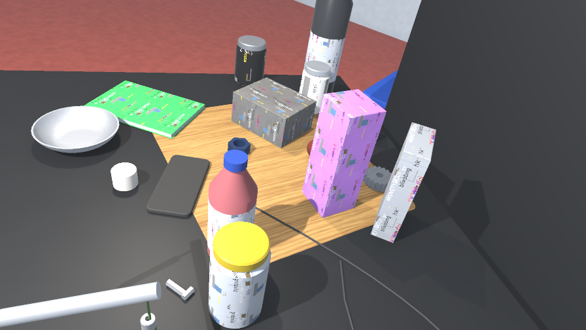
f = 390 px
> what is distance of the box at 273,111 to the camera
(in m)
0.791
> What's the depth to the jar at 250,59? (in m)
0.964
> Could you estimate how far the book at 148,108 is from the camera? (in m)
0.845
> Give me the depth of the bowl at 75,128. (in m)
0.763
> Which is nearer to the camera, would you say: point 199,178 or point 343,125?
point 343,125
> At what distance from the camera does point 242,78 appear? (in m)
0.997
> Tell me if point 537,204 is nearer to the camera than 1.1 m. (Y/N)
Y
